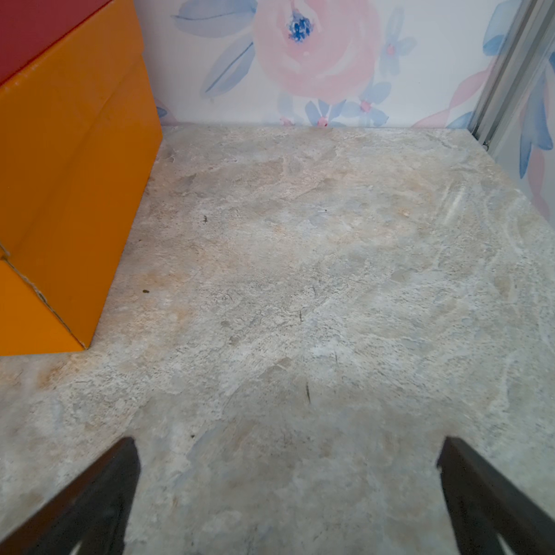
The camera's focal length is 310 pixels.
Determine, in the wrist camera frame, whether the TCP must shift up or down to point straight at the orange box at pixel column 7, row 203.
up
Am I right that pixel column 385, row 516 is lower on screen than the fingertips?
yes
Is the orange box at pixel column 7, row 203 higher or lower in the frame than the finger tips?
higher
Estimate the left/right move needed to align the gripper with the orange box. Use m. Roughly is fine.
0.12 to the left
